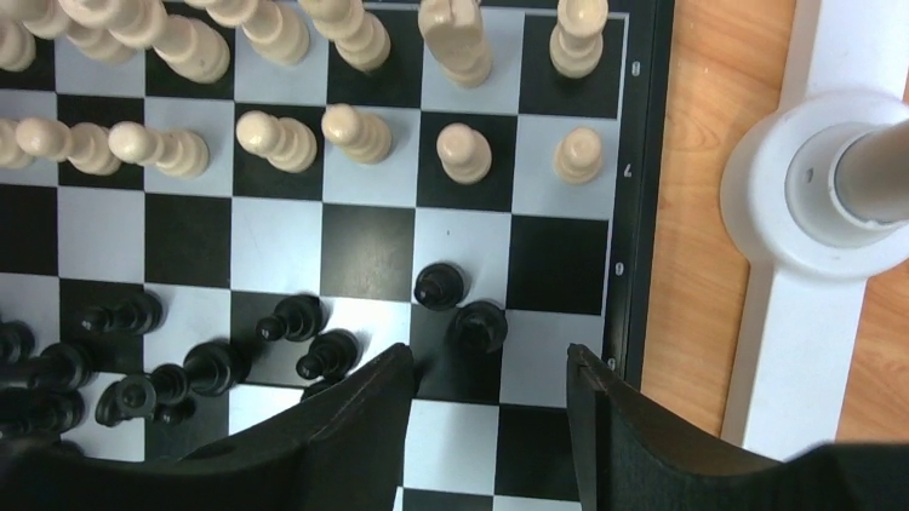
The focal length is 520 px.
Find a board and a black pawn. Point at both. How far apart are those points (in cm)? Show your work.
Board: at (247, 235), depth ≈ 17.6 cm
Black pawn: at (293, 323), depth ≈ 16.7 cm
Gap across the image ≈ 3.5 cm
Depth gap = 17.6 - 16.7 = 0.9 cm
Distance = sqrt(gap across the image^2 + depth gap^2) = sqrt(3.5^2 + 0.9^2) = 3.6 cm
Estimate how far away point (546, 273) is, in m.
0.172
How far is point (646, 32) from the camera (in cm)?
16.3
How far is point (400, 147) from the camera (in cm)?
17.1
